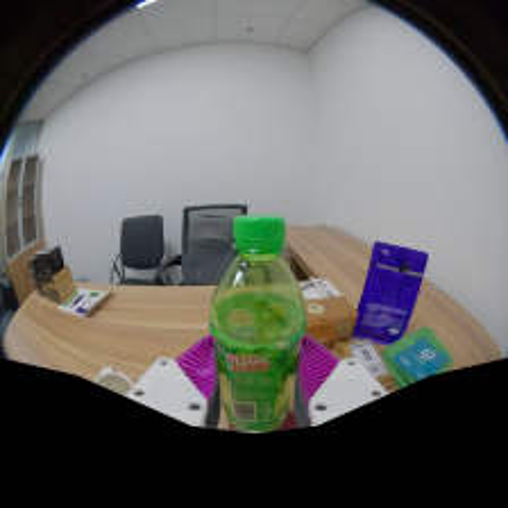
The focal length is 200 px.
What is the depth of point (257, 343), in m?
0.087
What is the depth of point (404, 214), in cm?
69.3
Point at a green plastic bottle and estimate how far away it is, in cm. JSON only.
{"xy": [257, 320], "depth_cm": 8.8}
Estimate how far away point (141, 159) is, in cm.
127.6
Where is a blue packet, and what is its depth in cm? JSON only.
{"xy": [393, 280], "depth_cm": 28.9}
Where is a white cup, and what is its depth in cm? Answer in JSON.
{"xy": [112, 379], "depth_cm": 14.9}
